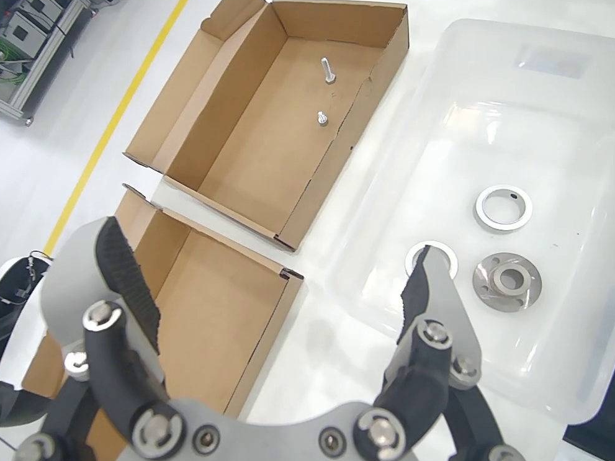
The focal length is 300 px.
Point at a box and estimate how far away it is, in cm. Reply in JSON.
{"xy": [233, 133], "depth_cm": 48.3}
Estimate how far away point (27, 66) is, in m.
2.367
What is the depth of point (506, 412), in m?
0.252
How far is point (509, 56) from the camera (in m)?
0.278
